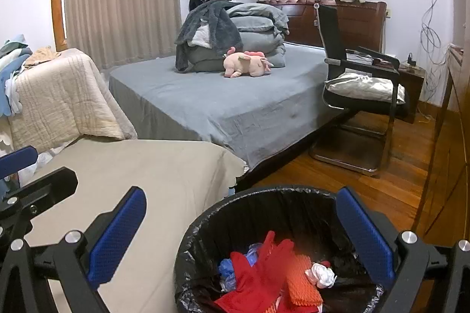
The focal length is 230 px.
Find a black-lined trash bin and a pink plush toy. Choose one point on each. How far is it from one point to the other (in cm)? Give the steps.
Black-lined trash bin: pixel (300, 214), depth ≈ 43.6 cm
Pink plush toy: pixel (254, 64), depth ≈ 139.0 cm
Difference in the image plane ≈ 55.5 cm
Depth difference = 139.0 − 43.6 = 95.4 cm
Distance = √(difference in the image plane² + depth difference²) = √(55.5² + 95.4²) = 110.4 cm
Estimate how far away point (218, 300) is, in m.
0.312
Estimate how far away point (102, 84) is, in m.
0.691
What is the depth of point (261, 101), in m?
1.085
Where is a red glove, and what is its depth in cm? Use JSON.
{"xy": [258, 284], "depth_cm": 35.1}
